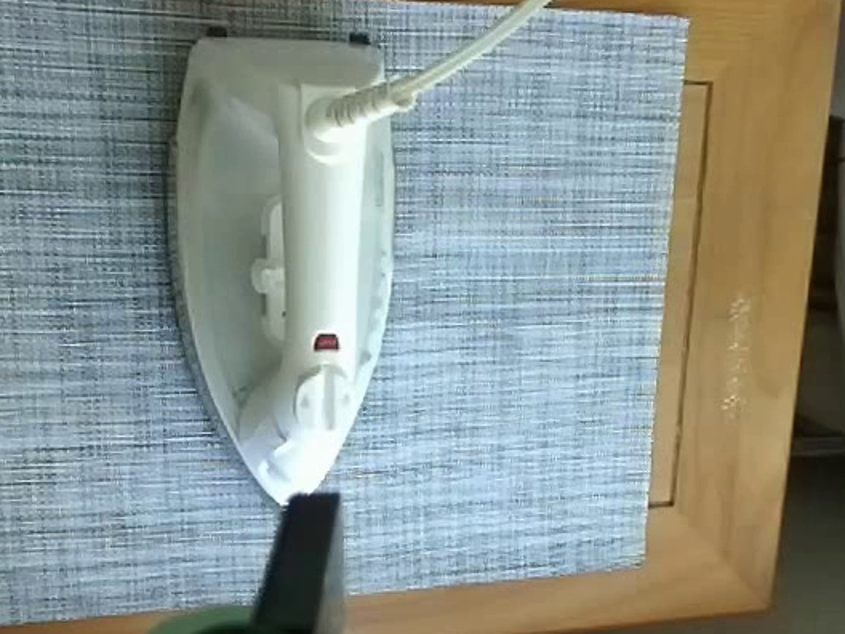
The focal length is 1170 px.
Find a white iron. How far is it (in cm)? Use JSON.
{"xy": [285, 180], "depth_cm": 50.9}
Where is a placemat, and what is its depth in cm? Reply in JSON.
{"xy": [58, 495], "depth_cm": 62.2}
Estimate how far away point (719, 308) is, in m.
0.703
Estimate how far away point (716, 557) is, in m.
0.746
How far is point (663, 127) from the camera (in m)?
0.665
